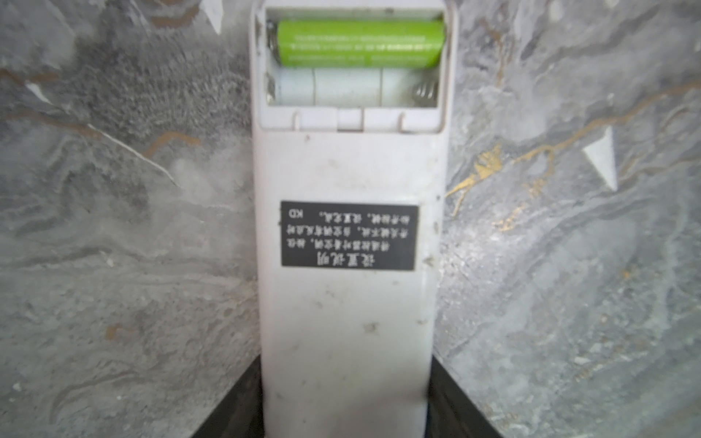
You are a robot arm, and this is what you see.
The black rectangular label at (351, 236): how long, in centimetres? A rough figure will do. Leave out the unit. 4
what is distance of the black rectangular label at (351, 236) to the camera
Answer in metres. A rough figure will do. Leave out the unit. 0.07
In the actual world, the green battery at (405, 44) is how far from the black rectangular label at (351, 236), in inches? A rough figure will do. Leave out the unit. 2
